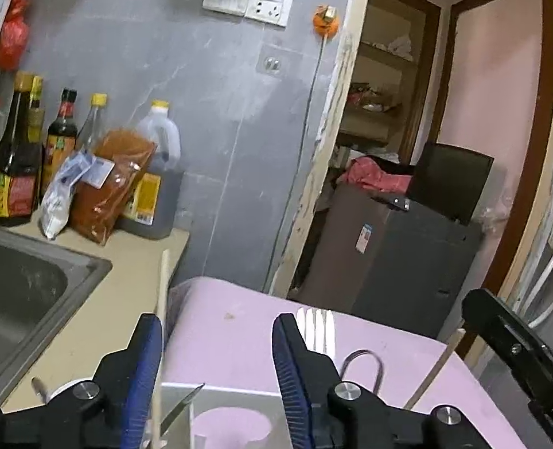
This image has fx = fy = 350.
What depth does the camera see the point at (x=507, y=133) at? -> 120.1 centimetres
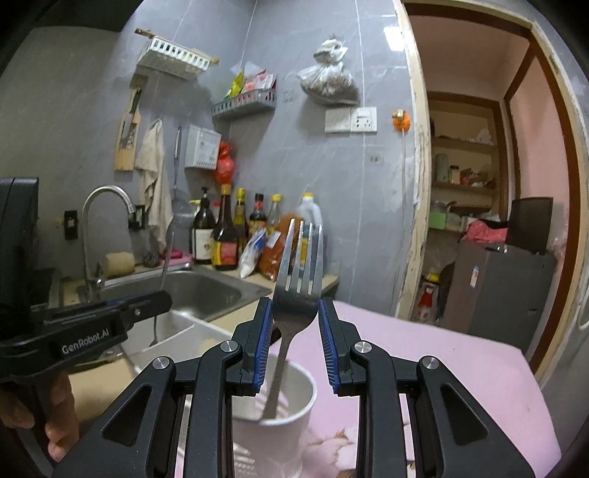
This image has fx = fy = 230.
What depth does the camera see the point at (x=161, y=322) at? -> 17.9 centimetres
